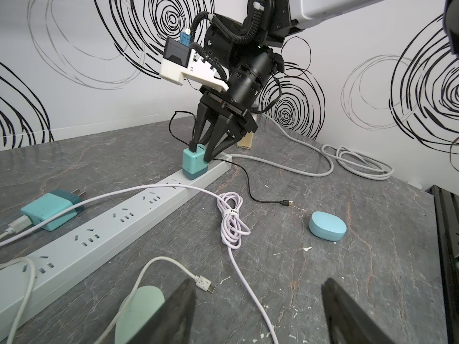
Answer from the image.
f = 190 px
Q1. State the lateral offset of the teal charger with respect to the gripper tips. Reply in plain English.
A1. Estimate: 104 millimetres left.

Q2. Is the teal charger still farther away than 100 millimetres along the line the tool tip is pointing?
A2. yes

